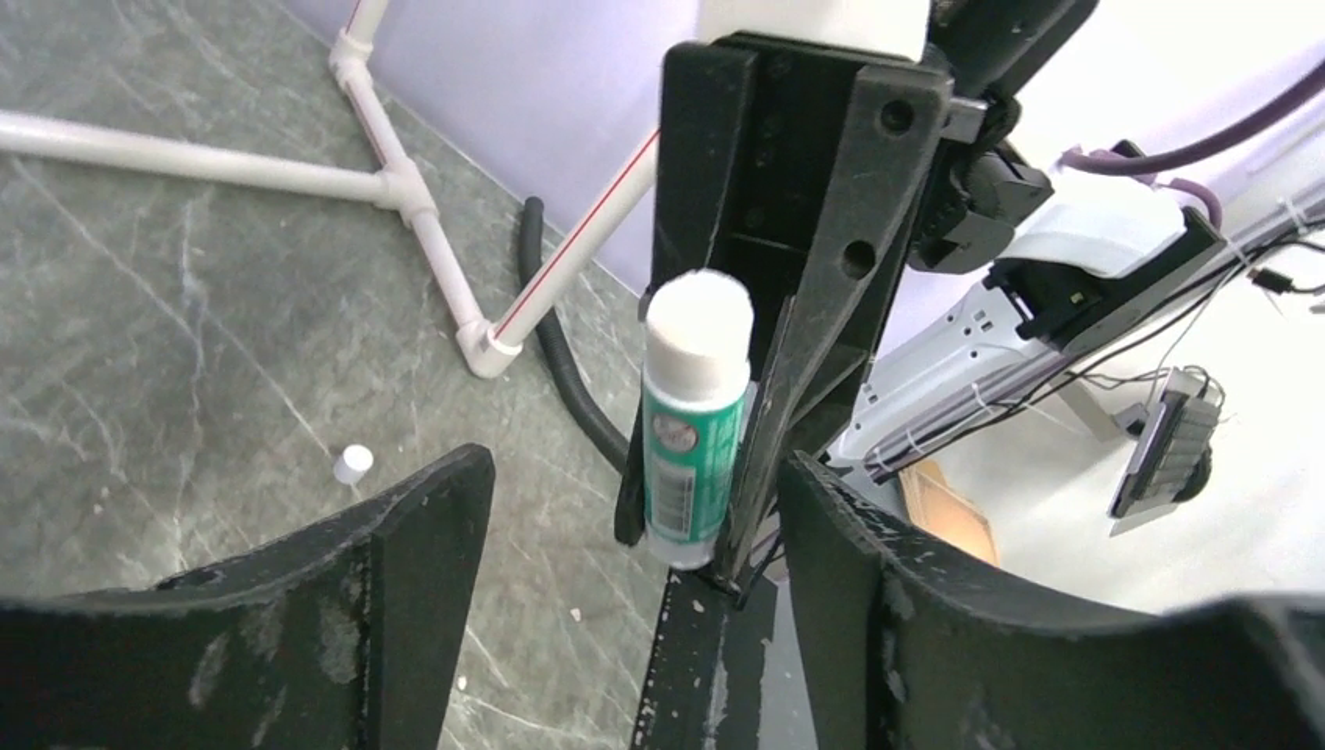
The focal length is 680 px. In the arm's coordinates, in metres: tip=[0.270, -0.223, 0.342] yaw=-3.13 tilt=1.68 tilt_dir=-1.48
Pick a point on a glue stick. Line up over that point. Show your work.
Glue stick: pixel (702, 313)
Going straight down, the gripper lands: below the image
Offset right in the image ≈ -0.017 m
Offset up in the image ≈ -0.008 m (as if seen from straight overhead; perspective puts the point's pixel above the landing spot)
Image right, in the arm's axes = (cos(yaw), sin(yaw)) = (cos(-3.13), sin(-3.13)) = (-1.000, -0.012)
Image up, in the arm's axes = (-sin(yaw), cos(yaw)) = (0.012, -1.000)
Move = offset right × image right + offset up × image up = -0.017 × (-1.000, -0.012) + (-0.008) × (0.012, -1.000) = (0.017, 0.008) m
Goal = tip + move = (0.270, -0.223) + (0.017, 0.008) = (0.287, -0.215) m
Distance to move = √(0.017² + 0.008²) = 0.019 m
Lined up to begin with (within 0.02 m)? 0.019 < 0.02, so yes
